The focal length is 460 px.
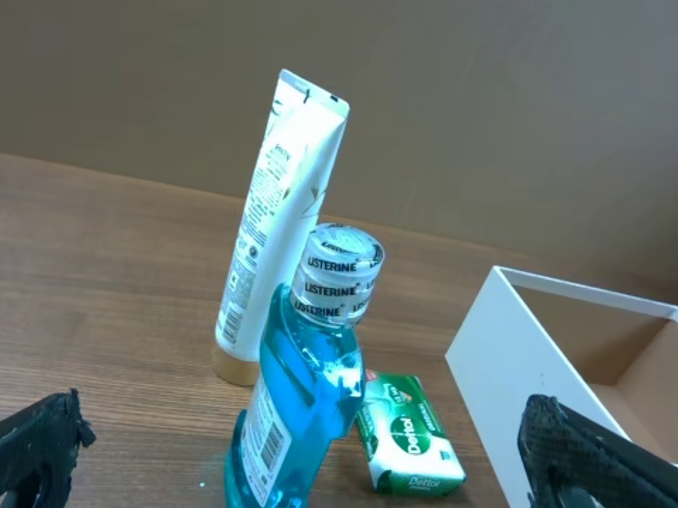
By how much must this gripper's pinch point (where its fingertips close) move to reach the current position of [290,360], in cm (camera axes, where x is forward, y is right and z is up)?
(9.5, -1.2, -1.0)

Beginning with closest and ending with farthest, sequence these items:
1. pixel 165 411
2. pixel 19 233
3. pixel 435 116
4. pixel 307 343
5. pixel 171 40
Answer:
pixel 307 343
pixel 165 411
pixel 19 233
pixel 171 40
pixel 435 116

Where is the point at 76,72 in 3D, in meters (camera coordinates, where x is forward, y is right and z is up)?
(0.494, -0.297, 0.206)

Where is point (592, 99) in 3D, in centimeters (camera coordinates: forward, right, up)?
(61.6, 32.6, 20.0)

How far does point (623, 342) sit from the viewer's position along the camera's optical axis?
0.440 metres

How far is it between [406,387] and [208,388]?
0.472ft

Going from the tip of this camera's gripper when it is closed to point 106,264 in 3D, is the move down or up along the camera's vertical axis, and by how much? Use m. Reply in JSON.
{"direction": "up", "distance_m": 0.024}

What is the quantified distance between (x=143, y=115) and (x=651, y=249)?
0.801 m

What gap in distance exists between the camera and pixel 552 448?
0.086 m

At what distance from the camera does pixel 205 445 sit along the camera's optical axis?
0.917 feet

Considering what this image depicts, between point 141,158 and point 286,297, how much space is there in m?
0.442

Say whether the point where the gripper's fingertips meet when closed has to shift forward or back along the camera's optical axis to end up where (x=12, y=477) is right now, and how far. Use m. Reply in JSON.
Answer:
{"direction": "back", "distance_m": 0.024}

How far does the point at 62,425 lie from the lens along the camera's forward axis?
85mm

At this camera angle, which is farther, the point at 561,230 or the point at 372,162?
the point at 561,230

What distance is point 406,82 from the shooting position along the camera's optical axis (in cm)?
56.1

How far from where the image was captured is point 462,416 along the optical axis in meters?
0.374

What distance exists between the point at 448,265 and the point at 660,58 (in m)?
0.367

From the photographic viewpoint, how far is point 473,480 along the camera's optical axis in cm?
32.3

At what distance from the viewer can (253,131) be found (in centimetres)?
56.4

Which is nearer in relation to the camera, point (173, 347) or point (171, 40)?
point (173, 347)

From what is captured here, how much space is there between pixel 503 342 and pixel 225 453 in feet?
0.709

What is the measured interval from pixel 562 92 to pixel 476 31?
14.9 cm

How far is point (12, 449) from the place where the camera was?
70 millimetres

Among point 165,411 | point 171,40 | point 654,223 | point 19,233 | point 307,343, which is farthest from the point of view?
point 654,223

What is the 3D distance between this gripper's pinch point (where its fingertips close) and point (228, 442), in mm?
220

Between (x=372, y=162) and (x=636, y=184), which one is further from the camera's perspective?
(x=636, y=184)

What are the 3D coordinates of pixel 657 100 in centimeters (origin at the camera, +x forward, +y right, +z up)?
(63.5, 41.8, 20.2)
